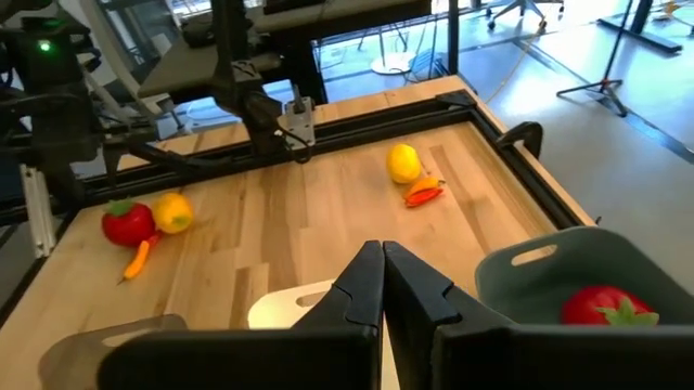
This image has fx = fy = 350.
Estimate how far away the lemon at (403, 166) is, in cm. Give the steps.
Actual size ≈ 5.9 cm
Edge pixels: (403, 144), (403, 183)
Size in the image = 183 − 144 = 39 px
Depth = focal length × actual size / size in the image = 350 × 5.9 / 39 = 52.9 cm
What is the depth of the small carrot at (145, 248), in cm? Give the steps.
Actual size ≈ 8.0 cm
Edge pixels: (127, 280), (156, 231)
Size in the image = √((156 − 127)² + (280 − 231)²) = 57 px
Depth = focal length × actual size / size in the image = 350 × 8.0 / 57 = 49.1 cm
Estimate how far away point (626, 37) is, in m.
2.734
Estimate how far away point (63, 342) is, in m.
0.327
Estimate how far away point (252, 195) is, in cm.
57.8
